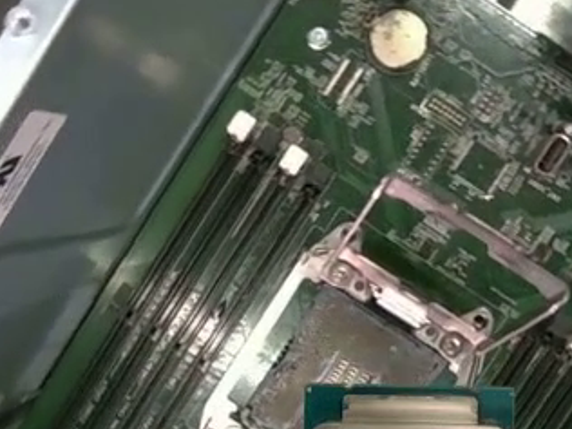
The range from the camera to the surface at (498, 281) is 0.250 m.
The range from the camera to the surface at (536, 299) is 0.247 m.
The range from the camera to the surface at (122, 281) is 0.265 m.
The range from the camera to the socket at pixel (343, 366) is 0.254 m.
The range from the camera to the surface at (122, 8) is 0.145 m.
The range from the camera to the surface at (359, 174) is 0.253 m.
